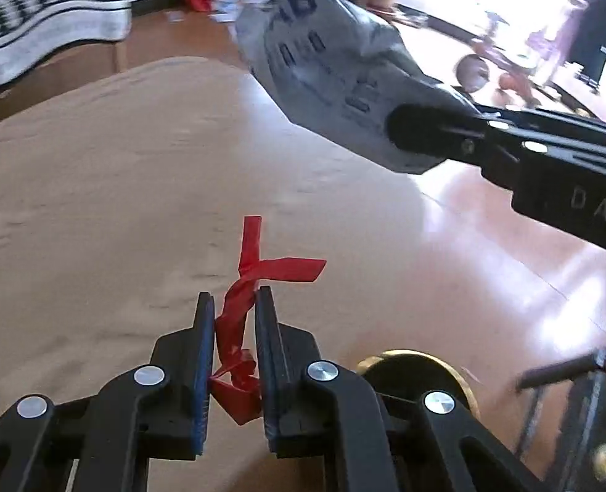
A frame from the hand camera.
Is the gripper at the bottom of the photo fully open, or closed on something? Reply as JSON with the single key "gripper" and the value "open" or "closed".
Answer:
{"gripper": "closed"}
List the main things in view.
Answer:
Two black grippers, a twisted red strip, a pale printed packet, a brown tabletop, striped fabric
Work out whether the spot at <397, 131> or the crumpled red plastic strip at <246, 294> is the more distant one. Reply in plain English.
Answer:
Of the spot at <397, 131> and the crumpled red plastic strip at <246, 294>, the more remote from the camera is the spot at <397, 131>.
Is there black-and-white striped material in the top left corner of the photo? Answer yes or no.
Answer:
Yes
